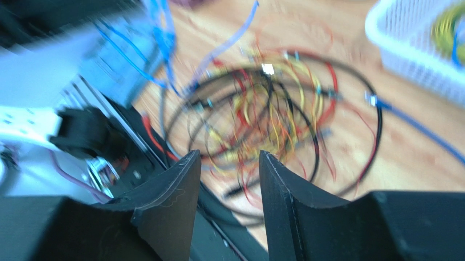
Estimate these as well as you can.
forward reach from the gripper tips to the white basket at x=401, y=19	27.7 cm
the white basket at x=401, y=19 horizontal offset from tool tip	right 26.5 cm
